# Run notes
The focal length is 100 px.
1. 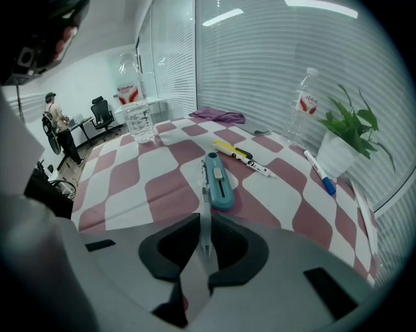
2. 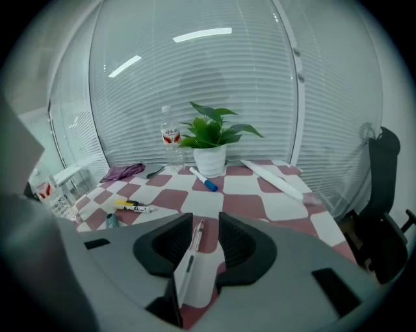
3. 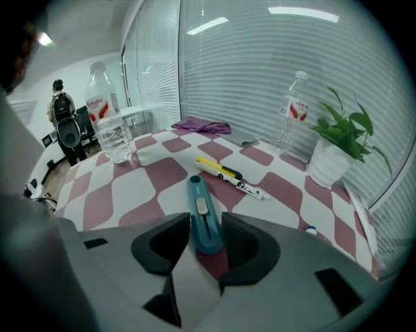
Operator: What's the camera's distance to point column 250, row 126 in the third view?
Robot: 368mm
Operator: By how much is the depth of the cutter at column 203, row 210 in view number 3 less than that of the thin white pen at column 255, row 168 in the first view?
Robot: 56mm
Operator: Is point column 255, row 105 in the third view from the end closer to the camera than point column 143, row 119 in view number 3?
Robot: yes
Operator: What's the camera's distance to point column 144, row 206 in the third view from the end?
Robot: 116mm
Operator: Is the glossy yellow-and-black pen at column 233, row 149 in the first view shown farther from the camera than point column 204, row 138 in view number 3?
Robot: no
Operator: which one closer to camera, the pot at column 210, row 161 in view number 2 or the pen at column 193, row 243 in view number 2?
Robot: the pen
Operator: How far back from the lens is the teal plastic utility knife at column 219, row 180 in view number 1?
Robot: 136mm
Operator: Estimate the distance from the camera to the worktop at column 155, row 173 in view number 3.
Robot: 175mm
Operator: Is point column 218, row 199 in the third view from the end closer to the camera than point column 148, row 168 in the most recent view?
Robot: yes
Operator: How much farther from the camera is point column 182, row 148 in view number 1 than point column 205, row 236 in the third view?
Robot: 134mm
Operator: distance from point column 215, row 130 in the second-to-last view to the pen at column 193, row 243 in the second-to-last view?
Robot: 246mm
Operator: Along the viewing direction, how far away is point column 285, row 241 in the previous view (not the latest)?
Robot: 43mm
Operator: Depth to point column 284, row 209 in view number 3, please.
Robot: 120mm
